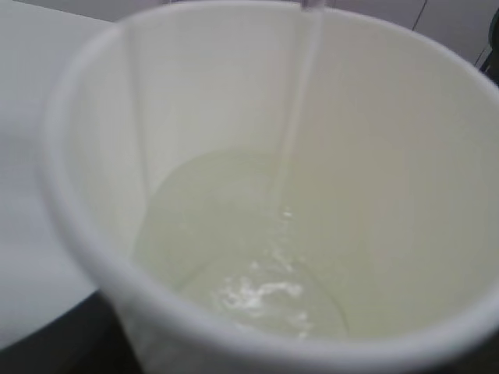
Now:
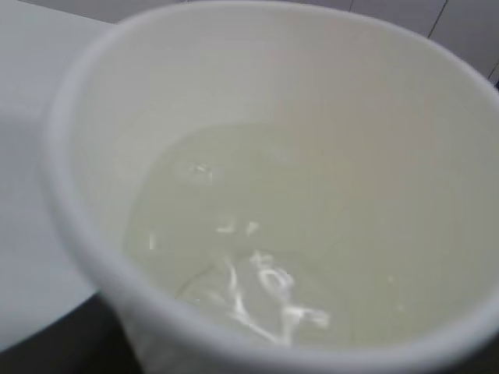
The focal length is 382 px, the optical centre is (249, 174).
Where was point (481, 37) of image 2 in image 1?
[468, 23]
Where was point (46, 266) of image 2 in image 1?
[30, 262]
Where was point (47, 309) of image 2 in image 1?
[32, 306]
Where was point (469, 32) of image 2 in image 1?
[456, 17]
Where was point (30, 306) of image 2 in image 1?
[14, 303]
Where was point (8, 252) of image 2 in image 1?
out of view
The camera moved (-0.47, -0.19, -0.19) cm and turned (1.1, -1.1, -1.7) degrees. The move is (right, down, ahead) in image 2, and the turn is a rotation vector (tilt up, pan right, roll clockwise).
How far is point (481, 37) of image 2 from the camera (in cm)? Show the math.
Same point in image 1: (468, 23)
Lens distortion: small
With the camera's turn undone = (468, 23) rotated by (-1.1, 1.1, 1.7) degrees = (481, 36)
Parallax in y = 36 - 37 = -1 px, too small to triangulate
Depth by eye ≈ 117.3 cm
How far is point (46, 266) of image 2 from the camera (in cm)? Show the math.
Same point in image 1: (30, 262)
Lens distortion: small
With the camera's turn undone = (30, 262) rotated by (-1.1, 1.1, 1.7) degrees = (36, 262)
Parallax in x = 36 - 46 = -10 px
Pixels from centre = 36 - 249 = -213 px
Depth = (focal length * move right - pixels from centre * move ahead) / parallax = (382 * (-0.47) - (-213) * (-0.19)) / (-10) = (-179.54 - 40.47) / (-10) = -220.01 / (-10) = 22.0 cm
